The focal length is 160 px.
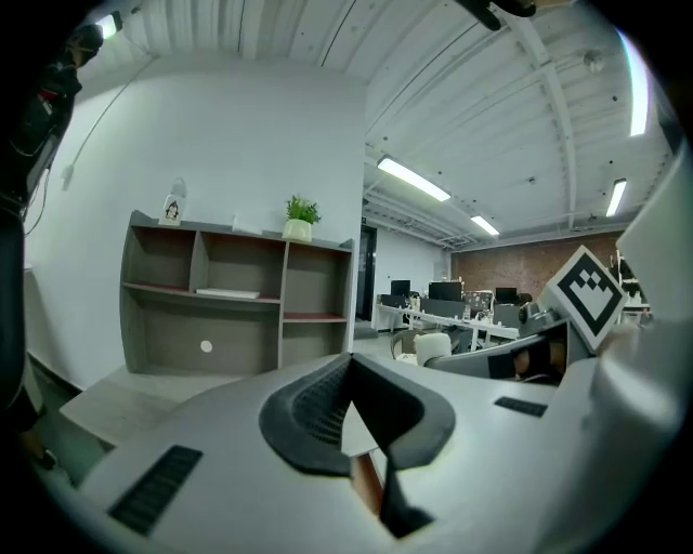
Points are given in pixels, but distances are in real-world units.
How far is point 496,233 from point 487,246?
1.05 metres

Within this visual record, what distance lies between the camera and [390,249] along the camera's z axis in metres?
3.87

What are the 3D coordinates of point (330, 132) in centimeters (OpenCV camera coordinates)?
(-8.9, -79.5, 73.1)

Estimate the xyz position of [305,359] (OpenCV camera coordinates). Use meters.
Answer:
(-0.176, 0.362, 0.644)

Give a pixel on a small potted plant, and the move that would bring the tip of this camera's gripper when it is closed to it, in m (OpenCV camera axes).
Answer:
[300,214], offset (-0.172, -0.269, 0.436)

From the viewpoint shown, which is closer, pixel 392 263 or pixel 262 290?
pixel 262 290

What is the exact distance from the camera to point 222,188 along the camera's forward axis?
525 mm

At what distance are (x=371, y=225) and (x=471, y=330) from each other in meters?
2.97

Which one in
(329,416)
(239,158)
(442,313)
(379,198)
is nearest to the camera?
(329,416)

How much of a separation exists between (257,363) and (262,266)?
389mm

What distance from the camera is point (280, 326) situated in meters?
0.50

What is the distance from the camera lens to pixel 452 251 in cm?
459.4

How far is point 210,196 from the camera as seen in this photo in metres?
0.51

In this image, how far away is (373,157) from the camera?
184.0cm

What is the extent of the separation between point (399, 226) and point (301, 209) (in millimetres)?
3539

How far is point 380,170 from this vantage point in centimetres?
203.3

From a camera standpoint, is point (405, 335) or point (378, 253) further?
point (378, 253)

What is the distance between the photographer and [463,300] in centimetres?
191.1
